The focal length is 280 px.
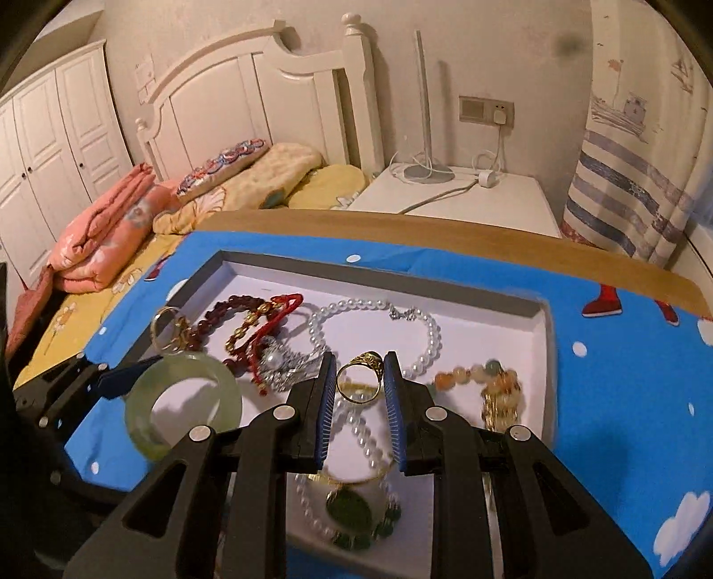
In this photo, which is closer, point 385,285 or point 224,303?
point 385,285

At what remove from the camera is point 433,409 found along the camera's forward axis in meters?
0.080

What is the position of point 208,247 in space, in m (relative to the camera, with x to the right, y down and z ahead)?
(-0.197, -0.061, 0.319)

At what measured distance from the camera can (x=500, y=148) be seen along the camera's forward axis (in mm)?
704

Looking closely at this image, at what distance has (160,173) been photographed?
133.3cm

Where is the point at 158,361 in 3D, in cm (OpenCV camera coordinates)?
(-12.6, 4.3, 13.7)

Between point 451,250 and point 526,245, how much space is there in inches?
3.38

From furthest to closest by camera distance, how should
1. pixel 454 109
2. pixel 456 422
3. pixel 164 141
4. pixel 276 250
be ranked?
pixel 164 141
pixel 454 109
pixel 276 250
pixel 456 422

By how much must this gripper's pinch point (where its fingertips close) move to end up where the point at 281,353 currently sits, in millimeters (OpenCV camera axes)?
(-51, 2, 43)

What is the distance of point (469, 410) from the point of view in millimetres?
139

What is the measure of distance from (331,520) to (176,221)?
3.251 feet

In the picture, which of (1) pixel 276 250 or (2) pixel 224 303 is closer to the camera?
(2) pixel 224 303

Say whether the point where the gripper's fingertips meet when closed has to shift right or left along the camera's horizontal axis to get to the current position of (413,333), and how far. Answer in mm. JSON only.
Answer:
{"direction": "right", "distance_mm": 37}

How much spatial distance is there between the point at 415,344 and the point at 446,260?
8.7cm

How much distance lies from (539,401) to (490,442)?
8.0 centimetres

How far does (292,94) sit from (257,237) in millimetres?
809

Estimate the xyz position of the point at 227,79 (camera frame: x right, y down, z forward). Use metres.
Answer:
(-0.540, -0.885, 0.776)

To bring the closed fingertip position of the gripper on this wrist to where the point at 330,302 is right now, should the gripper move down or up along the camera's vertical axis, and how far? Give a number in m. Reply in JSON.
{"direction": "up", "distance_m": 0.030}

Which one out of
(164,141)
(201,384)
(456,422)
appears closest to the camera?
(456,422)

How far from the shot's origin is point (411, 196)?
66.3cm

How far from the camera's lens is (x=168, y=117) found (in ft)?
3.249

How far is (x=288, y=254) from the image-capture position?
0.265 m

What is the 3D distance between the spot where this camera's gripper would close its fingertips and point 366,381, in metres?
0.033

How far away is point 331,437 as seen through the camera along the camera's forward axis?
5.56 inches

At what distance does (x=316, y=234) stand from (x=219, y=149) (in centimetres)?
115.5

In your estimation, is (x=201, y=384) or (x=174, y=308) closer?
(x=201, y=384)

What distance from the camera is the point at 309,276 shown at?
22.4 centimetres
